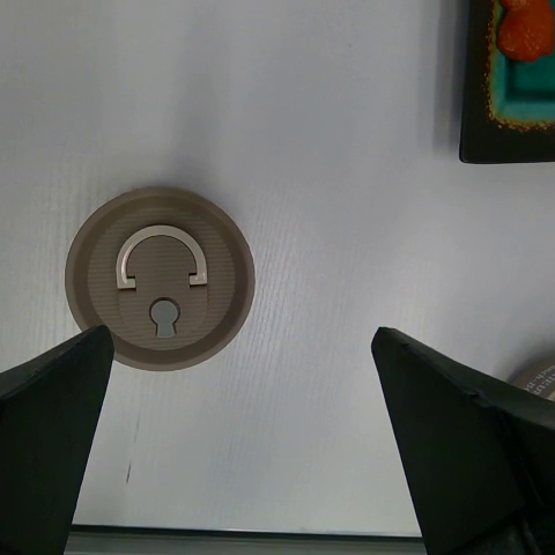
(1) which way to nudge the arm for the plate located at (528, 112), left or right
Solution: right
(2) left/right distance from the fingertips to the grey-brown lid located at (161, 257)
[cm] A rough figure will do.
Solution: 5 cm left
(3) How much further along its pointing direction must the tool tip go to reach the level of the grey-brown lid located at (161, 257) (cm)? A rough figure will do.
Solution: 11 cm
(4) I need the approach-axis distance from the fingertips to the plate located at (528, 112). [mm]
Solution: 197 mm
